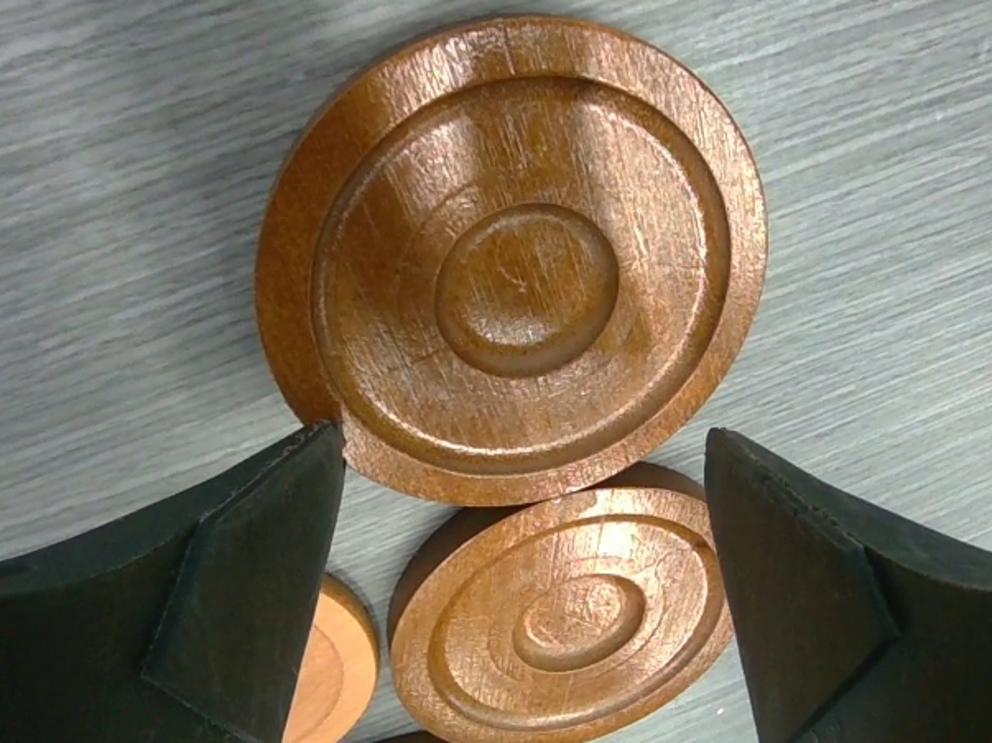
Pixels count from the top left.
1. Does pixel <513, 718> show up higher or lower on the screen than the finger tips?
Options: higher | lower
lower
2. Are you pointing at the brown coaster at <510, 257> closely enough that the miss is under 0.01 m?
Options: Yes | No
No
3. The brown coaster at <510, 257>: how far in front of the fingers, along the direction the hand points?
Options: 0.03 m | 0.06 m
0.03 m
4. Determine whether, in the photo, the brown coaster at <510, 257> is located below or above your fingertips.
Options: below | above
above
